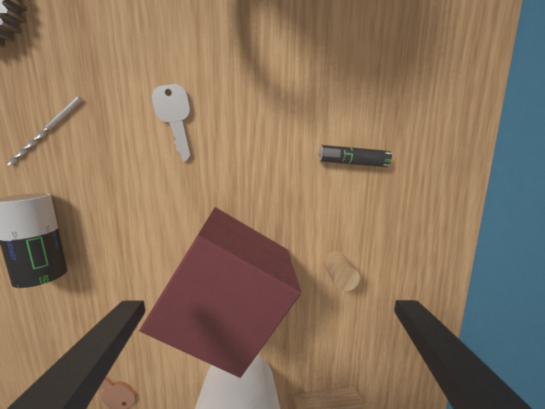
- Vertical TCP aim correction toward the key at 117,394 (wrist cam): Down
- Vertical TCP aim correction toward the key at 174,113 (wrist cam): Up
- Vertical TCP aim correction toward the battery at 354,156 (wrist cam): Up
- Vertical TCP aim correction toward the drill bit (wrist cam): Up
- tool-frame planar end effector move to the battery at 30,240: 13 cm left, then 0 cm up
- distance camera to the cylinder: 16 cm
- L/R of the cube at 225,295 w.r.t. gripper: Left
